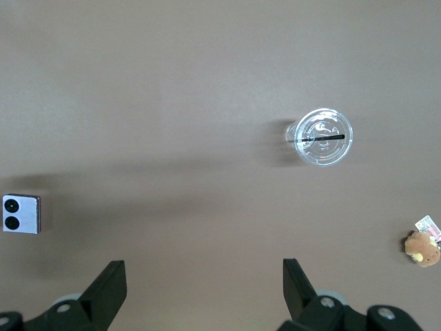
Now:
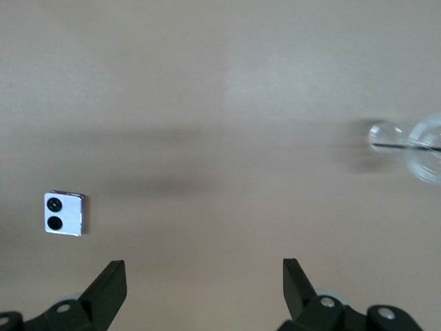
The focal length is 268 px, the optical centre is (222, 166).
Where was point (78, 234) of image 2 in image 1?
[34, 232]
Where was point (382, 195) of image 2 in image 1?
[301, 185]
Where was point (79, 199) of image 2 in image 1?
[35, 200]
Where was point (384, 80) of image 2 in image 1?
[292, 87]
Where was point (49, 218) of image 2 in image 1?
[6, 219]
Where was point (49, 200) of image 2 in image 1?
[6, 201]
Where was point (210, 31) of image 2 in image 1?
[144, 51]
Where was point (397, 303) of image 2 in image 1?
[326, 284]
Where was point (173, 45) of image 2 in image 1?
[114, 64]
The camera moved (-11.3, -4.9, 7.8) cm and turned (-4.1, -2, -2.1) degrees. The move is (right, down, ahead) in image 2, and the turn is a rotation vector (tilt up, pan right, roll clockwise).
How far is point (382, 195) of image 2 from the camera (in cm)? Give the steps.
Match in image 1: (301, 185)
Lens distortion: small
With the camera's turn undone = (301, 185) rotated by (4.1, 2, 2.1) degrees = (311, 169)
Parallax in x = 311 - 382 = -71 px
Pixels from centre = 311 - 222 = 89 px
Depth = (focal length · move right - pixels from centre · move ahead) / parallax = (268 · (-11.3) - 89 · 7.8) / (-71) = (-3028.4 - 694.2) / (-71) = -3722.6 / (-71) = 52.4 cm
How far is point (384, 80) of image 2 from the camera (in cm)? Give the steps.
Match in image 1: (292, 87)
Lens distortion: small
With the camera's turn undone = (292, 87) rotated by (4.1, 2, 2.1) degrees = (307, 68)
Parallax in x = 307 - 384 = -77 px
Pixels from centre = 307 - 222 = 85 px
Depth = (focal length · move right - pixels from centre · move ahead) / parallax = (268 · (-11.3) - 85 · 7.8) / (-77) = (-3028.4 - 663) / (-77) = -3691.4 / (-77) = 47.9 cm
